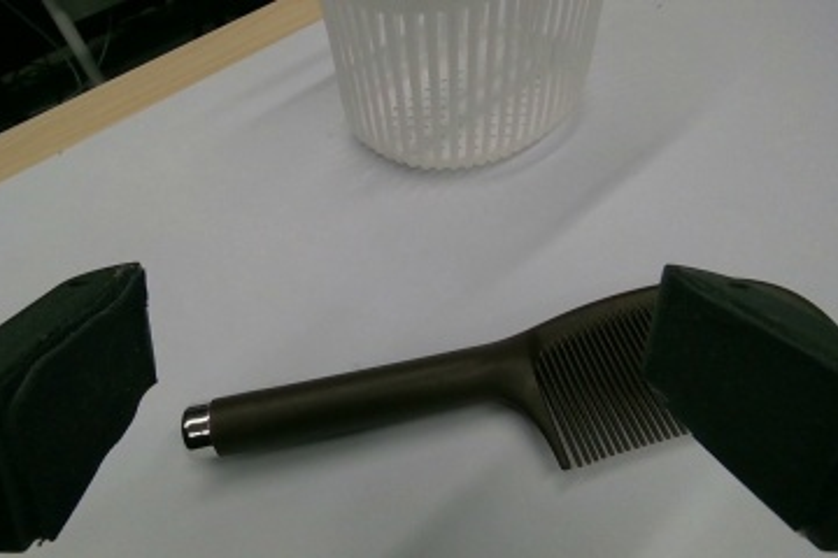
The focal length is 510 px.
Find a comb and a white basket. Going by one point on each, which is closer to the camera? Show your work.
Comb: at (559, 370), depth ~ 16.7 cm
White basket: at (459, 70), depth ~ 19.3 cm
Depths: 16.7 < 19.3
Closer to the camera: comb
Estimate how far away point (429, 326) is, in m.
0.191
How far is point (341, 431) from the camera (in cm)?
16.6
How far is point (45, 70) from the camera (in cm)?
161.0
